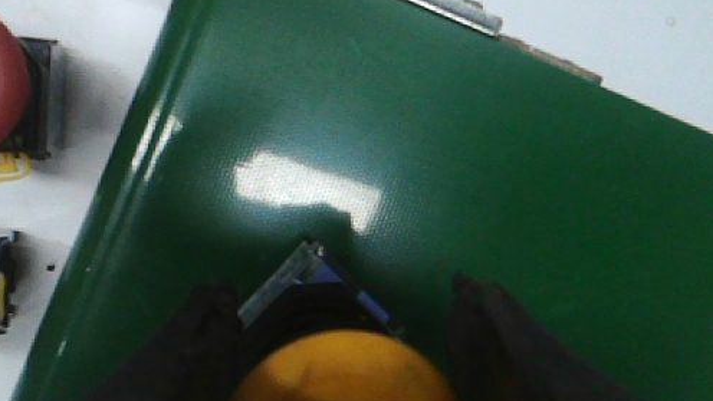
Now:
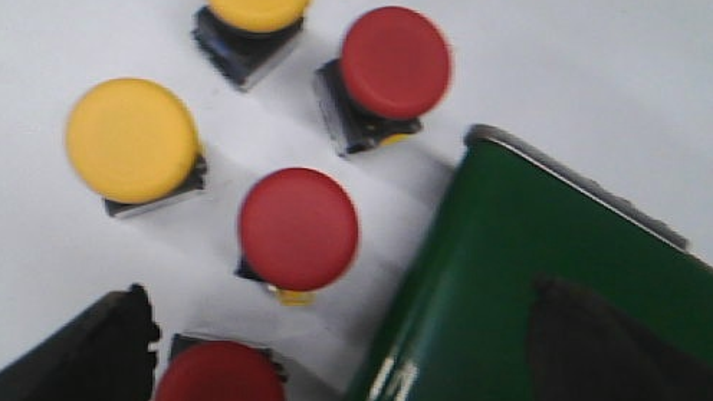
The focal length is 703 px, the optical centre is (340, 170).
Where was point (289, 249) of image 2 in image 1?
out of view
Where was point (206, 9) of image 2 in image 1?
out of view
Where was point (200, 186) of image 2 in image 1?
out of view
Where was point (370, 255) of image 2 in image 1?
hidden
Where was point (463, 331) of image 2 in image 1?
[201, 183]
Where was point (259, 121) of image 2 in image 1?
out of view
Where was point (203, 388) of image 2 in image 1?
out of view
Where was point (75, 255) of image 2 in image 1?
out of view
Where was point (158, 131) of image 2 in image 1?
out of view
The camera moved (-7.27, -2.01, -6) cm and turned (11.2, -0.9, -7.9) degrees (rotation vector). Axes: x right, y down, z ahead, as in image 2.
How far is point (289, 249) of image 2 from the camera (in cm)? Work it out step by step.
Match in image 1: out of view, so can't triangulate
Depth ≈ 21.5 cm
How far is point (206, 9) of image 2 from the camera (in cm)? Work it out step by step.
Match in image 1: out of view, so can't triangulate
Depth ≈ 26.1 cm
